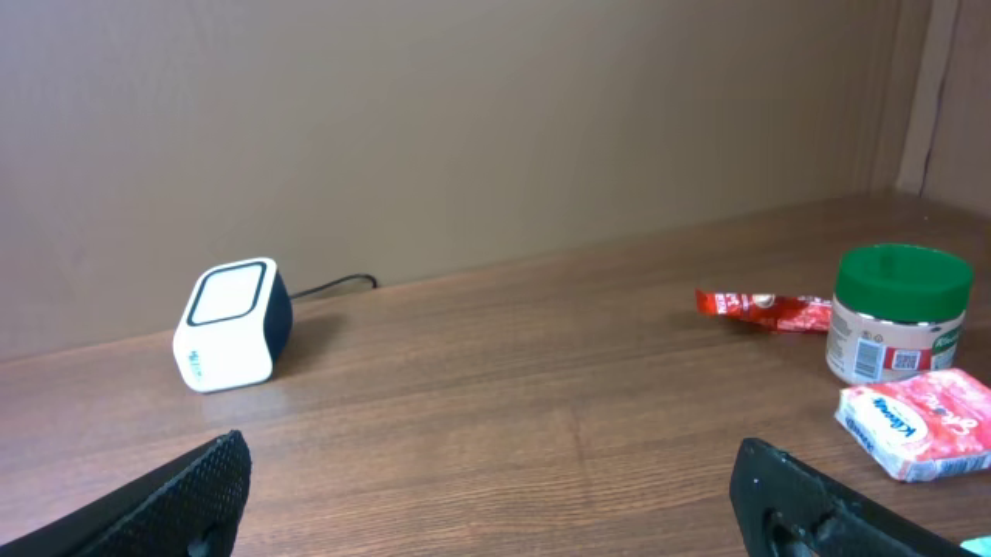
gripper tip distance to the packet at pixel (917,420): 12 inches.
